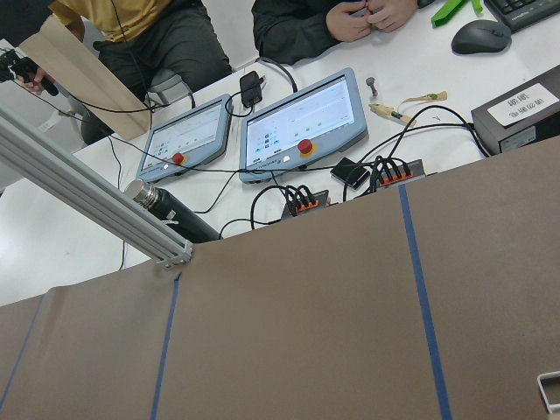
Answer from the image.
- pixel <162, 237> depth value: 65 centimeters
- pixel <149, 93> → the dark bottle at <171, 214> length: 108 centimeters
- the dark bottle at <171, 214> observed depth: 72 centimeters
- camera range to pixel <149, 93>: 163 centimeters
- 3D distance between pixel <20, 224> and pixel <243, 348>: 121 centimeters
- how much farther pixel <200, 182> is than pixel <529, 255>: 57 centimeters
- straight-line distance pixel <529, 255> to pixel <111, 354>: 64 centimeters
